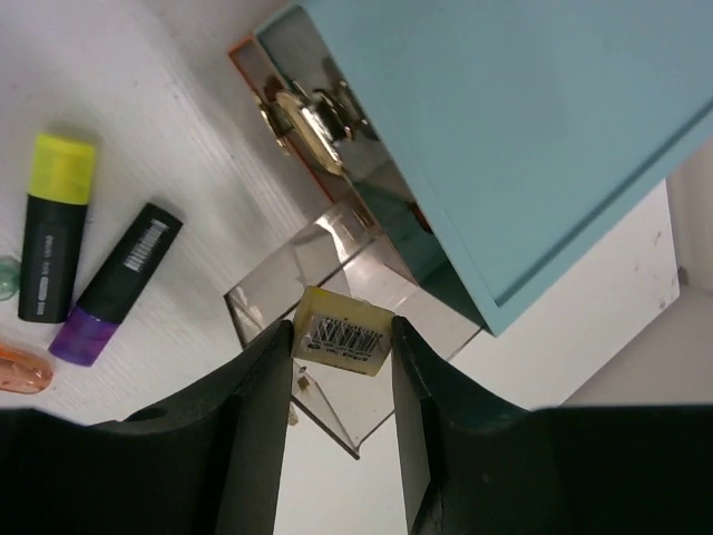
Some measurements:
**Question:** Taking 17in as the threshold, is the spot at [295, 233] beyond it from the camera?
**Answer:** No.

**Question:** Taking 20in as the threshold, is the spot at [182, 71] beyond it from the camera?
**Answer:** No.

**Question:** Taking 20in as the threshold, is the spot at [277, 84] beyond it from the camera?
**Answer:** No.

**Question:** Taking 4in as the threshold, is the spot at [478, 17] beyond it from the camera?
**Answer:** Yes.

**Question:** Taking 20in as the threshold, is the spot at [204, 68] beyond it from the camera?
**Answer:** No.

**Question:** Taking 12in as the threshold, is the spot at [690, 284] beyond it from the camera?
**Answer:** Yes.

